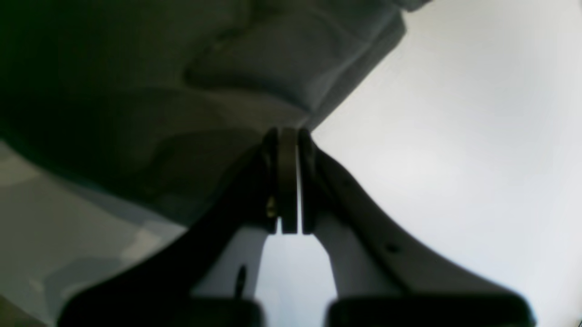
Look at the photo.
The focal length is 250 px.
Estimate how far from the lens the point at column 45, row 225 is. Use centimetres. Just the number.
12.4
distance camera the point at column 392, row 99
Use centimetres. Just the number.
20.2
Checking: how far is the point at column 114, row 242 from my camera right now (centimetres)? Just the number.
13.9
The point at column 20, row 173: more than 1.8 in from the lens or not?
yes
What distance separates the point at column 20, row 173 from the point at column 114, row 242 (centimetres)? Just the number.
5.4
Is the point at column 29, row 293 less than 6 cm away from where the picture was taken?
no
